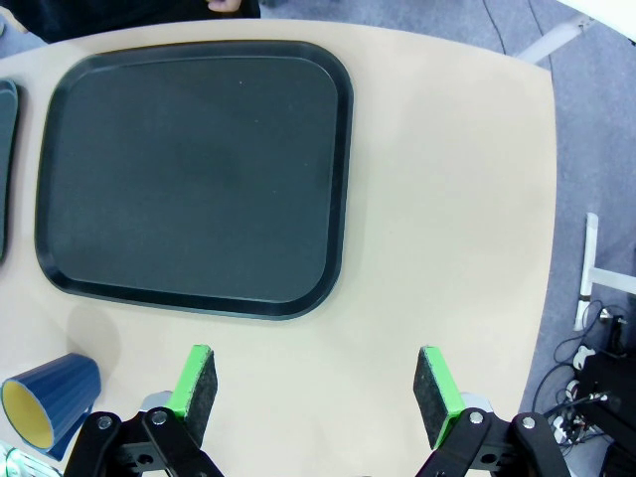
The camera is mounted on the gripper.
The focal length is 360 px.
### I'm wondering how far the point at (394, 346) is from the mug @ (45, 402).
about 13.7 inches

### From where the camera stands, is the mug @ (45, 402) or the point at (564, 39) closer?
the mug @ (45, 402)

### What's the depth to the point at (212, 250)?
about 13.2 inches

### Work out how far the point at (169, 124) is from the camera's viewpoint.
about 12.8 inches

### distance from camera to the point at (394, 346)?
about 13.8 inches

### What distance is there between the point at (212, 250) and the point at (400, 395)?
about 9.7 inches

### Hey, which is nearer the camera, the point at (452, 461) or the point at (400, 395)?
the point at (452, 461)

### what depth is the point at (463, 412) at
about 3.1 inches

